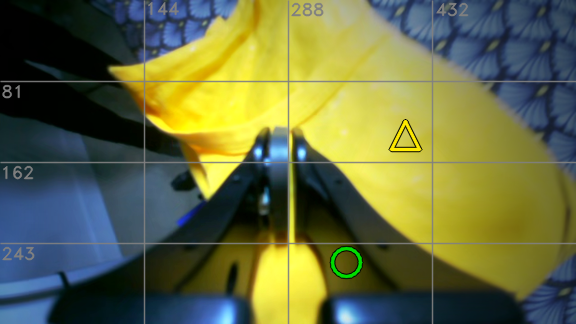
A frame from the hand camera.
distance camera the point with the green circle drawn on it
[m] 0.068 m
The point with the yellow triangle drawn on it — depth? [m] 0.150 m
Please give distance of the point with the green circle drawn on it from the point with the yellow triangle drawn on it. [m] 0.108 m
